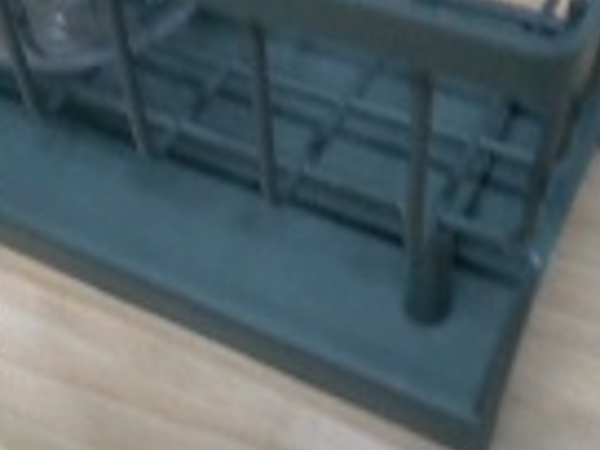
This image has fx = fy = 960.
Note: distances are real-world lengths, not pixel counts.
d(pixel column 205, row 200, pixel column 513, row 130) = 2.8 inches.
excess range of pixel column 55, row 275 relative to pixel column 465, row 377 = 1.4 inches.
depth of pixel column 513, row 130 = 8.5 inches.
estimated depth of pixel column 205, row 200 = 8.4 inches.
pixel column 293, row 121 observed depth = 8.5 inches.
